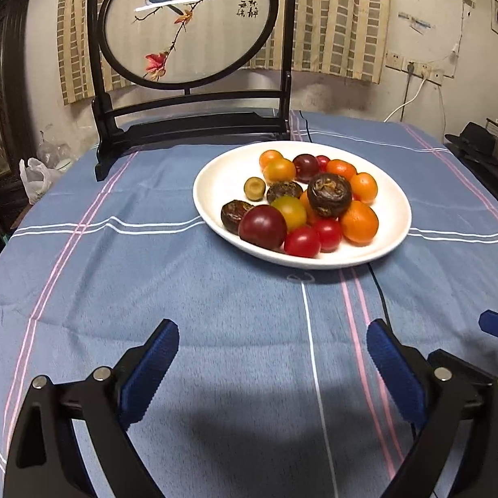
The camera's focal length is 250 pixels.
For the white plate located at (222, 177), the stationary target, which direction must the red tomato located at (328, 228) be moved horizontally in the image?
=> left
To end up at the dark round fruit located at (263, 227), does the white plate located at (222, 177) have to move farther from the camera or closer to it?
=> closer
Is the width of the dark round fruit located at (263, 227) shorter than 3.1 inches?
=> Yes.
